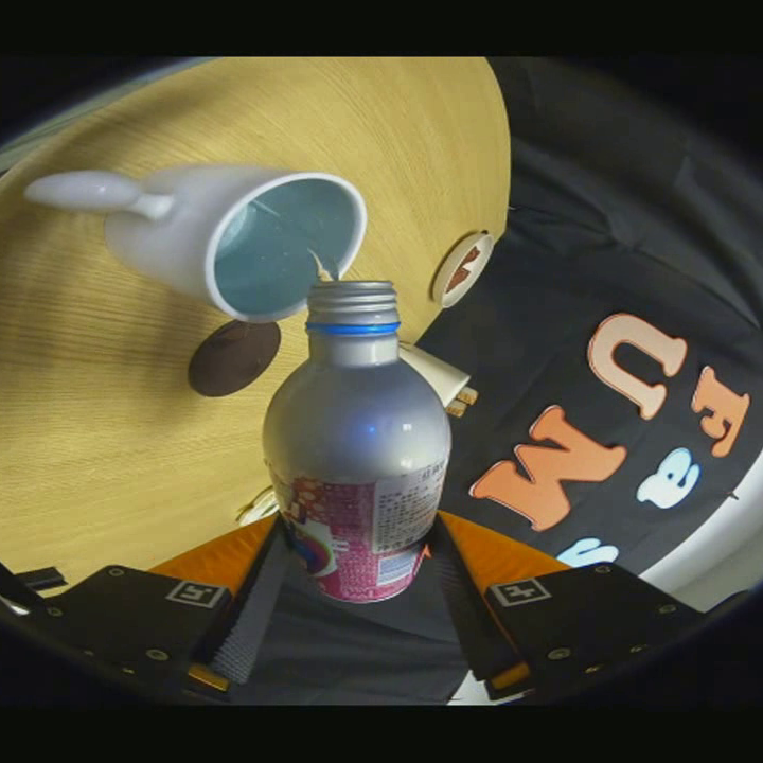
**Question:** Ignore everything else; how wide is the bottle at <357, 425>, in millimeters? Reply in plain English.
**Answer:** The real-world width of the bottle at <357, 425> is close to 62 millimeters.

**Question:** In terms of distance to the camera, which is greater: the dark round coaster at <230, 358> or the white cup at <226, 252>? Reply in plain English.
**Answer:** Looking at the dark round coaster at <230, 358> and the white cup at <226, 252>, the one further back is the dark round coaster.

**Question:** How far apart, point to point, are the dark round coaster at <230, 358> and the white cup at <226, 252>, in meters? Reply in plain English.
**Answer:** The distance from the dark round coaster at <230, 358> to the white cup at <226, 252> is 0.138 meters.

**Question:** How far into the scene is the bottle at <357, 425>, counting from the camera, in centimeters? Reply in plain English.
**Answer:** The range from the camera to the bottle at <357, 425> is 9.8 centimeters.

